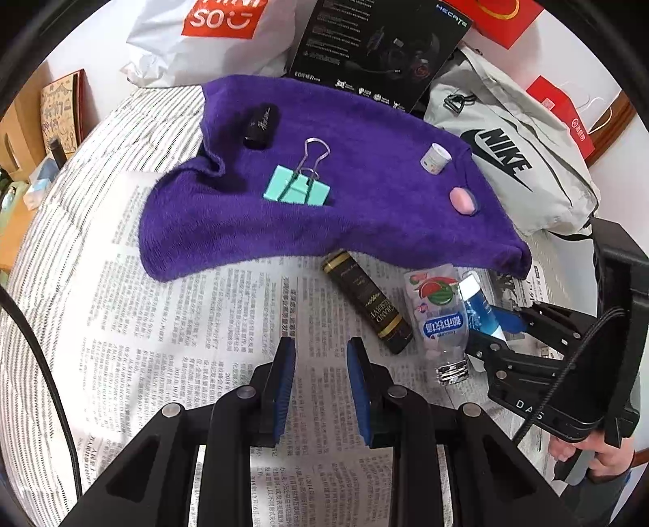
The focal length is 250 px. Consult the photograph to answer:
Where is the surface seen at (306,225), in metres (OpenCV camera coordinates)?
(-0.009, -0.033, 0.142)

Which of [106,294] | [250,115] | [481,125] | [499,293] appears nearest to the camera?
[106,294]

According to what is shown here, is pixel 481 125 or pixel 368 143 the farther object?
pixel 481 125

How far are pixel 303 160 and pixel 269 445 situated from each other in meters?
0.209

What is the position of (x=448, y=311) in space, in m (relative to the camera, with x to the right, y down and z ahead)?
(0.082, 0.019, 0.143)

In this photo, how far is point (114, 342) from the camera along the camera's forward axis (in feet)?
0.335

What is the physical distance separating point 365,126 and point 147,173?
24.9cm

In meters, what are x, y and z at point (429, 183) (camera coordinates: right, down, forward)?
(0.126, -0.114, 0.254)

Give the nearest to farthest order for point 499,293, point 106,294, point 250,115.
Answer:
point 106,294
point 250,115
point 499,293

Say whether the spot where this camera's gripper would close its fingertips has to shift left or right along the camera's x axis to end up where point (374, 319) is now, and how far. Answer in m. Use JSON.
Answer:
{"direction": "right", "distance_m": 0.034}

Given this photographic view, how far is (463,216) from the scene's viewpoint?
9.93 inches

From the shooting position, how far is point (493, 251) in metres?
0.200

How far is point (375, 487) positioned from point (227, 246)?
169mm

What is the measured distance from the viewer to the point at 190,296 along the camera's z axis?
13.1 cm

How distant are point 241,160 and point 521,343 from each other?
13.50 inches

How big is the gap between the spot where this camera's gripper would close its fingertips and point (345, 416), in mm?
46

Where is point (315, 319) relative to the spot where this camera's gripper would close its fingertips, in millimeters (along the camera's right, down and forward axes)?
(-3, -11, 21)

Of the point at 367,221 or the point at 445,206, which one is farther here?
the point at 445,206

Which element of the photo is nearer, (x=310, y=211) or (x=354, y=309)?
(x=310, y=211)

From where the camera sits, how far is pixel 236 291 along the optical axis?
0.467 feet

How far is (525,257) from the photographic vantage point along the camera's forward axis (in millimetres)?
220

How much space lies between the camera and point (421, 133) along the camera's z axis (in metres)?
0.280

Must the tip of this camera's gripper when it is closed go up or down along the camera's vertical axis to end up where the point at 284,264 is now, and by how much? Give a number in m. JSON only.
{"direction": "up", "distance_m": 0.046}

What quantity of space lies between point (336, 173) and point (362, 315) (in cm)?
12.6

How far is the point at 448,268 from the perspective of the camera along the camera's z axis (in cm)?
15.4

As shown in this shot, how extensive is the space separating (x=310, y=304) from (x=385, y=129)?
0.257m

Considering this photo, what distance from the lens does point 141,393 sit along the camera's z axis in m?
0.097
